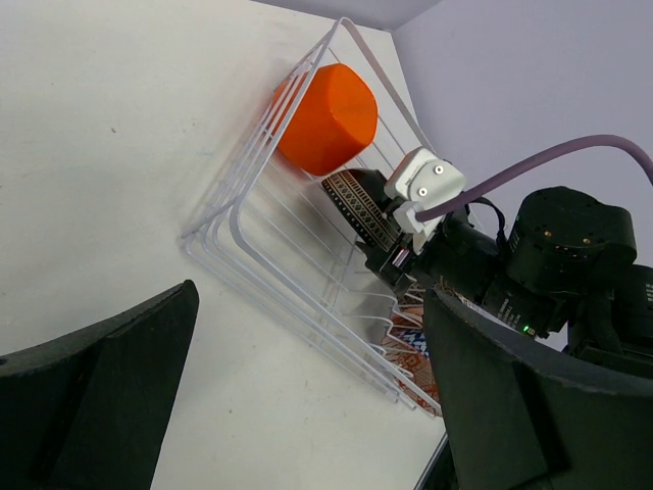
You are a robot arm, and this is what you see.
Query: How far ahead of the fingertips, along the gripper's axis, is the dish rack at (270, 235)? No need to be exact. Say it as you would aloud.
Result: two hundred fourteen millimetres
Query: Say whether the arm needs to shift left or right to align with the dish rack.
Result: left
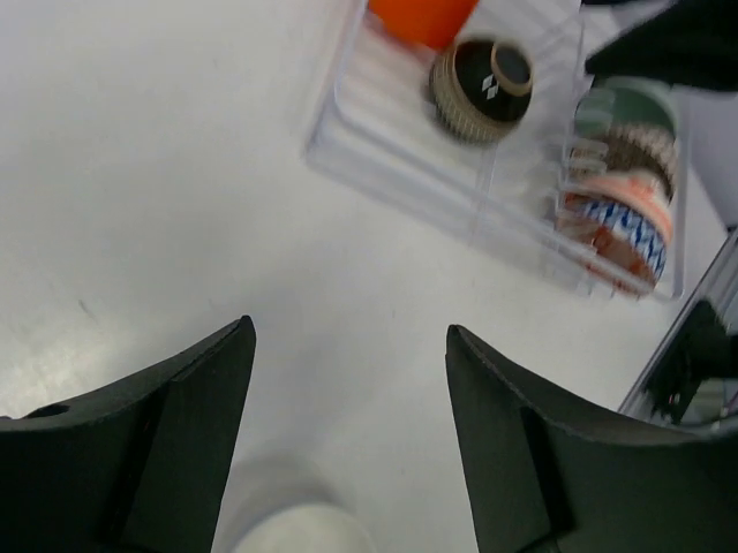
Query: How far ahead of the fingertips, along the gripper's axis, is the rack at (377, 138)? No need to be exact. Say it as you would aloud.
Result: three hundred thirteen millimetres
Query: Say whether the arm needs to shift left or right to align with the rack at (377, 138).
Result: right
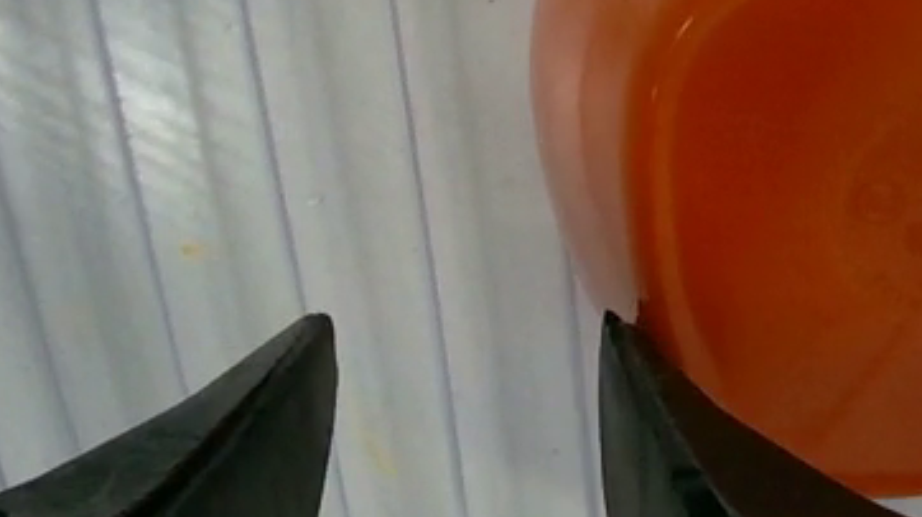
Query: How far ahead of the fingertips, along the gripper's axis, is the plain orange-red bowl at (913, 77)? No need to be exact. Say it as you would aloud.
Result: eight millimetres
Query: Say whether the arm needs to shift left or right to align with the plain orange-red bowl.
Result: right
